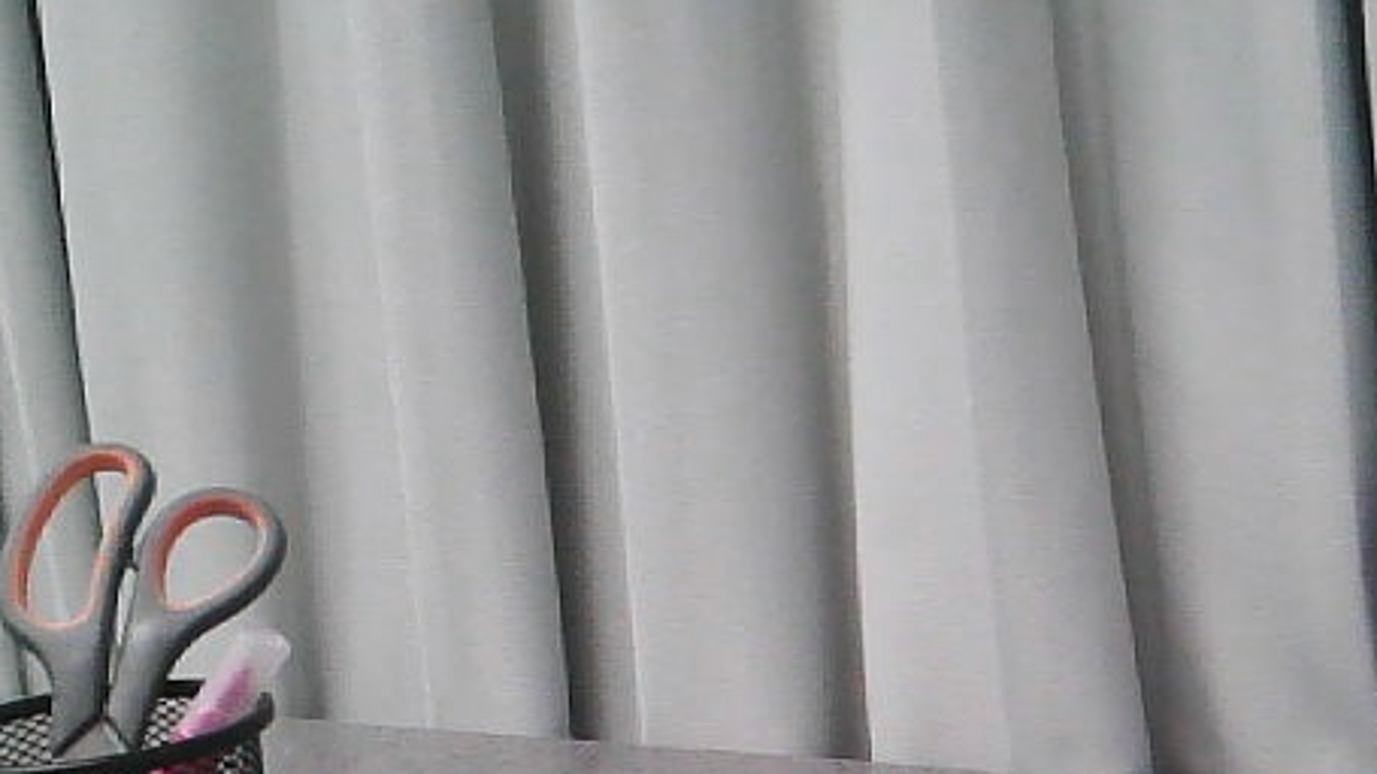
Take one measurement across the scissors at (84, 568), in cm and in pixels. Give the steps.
Actual size: about 6.7 cm
Edges: (22, 518), (184, 649)
Size in pixels = sqrt((184 - 22)^2 + (649 - 518)^2) = 208 px
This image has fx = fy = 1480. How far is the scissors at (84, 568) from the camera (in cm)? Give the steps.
Depth = focal length * actual size / size in pixels = 1480 * 6.7 / 208 = 47.7 cm
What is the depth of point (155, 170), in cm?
74.8
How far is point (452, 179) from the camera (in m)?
0.696
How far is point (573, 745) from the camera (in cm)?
71.0
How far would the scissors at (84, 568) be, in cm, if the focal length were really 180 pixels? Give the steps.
Depth = focal length * actual size / size in pixels = 180 * 6.7 / 208 = 5.8 cm
